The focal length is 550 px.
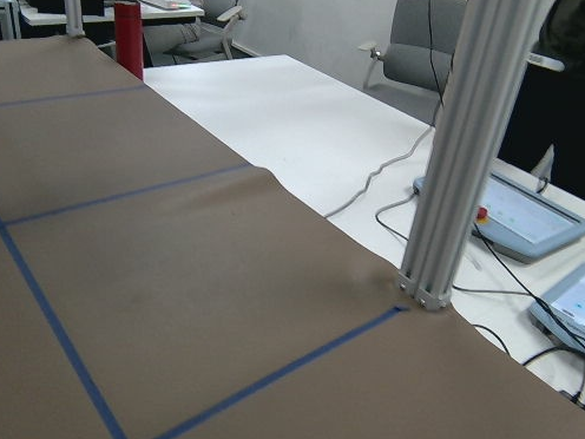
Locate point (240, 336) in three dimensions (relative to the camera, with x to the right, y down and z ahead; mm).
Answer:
(-57, 129, 601)

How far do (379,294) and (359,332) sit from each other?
0.248 feet

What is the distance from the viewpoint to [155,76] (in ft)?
5.112

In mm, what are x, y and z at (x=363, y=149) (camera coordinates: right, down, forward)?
(171, -169, 1304)

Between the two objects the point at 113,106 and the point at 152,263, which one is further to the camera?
the point at 113,106

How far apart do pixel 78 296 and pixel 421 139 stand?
997 mm

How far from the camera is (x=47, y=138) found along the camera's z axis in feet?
3.085

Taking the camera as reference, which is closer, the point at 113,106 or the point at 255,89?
the point at 113,106

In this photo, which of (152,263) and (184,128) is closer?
(152,263)

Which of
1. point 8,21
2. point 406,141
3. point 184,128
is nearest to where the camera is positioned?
point 184,128

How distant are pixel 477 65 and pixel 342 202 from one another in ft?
1.877

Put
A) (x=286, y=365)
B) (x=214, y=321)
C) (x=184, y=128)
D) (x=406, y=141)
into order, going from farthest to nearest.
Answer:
(x=406, y=141), (x=184, y=128), (x=214, y=321), (x=286, y=365)

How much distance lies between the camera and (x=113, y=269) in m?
0.674

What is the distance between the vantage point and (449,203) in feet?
1.953

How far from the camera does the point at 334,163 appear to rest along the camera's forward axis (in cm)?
121.9

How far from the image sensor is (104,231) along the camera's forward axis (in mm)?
737

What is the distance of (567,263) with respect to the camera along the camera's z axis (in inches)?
38.54

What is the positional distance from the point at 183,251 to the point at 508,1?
0.475 metres

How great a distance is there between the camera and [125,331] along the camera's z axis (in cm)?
59.2

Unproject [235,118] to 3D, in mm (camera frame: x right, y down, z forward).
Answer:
(-143, -253, 1366)

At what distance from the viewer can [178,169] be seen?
0.904m

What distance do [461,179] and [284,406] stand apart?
29.4cm

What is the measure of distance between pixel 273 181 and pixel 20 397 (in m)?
0.501
